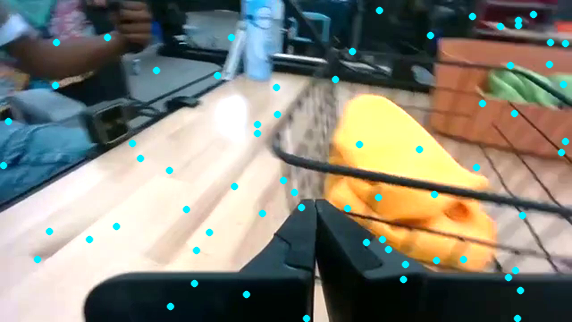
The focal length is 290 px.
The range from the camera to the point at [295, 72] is 69 cm.
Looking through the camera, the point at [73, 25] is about 192 cm away.
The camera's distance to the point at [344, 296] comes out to 7 cm.
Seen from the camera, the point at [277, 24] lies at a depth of 60 cm.
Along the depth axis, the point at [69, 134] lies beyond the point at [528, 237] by 34 cm.
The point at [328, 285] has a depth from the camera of 8 cm.
